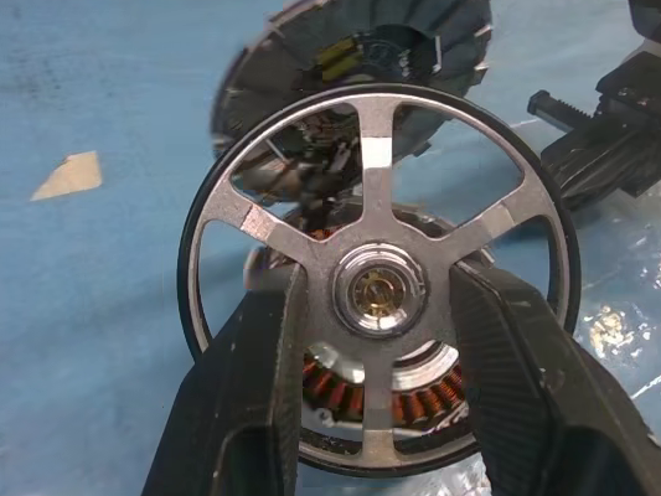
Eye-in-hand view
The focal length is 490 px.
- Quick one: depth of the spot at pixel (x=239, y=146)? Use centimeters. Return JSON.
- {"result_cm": 9.4}
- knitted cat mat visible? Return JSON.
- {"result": false}
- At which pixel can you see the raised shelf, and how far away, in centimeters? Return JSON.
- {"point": null, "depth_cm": null}
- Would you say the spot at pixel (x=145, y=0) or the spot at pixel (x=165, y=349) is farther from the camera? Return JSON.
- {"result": "spot at pixel (x=145, y=0)"}
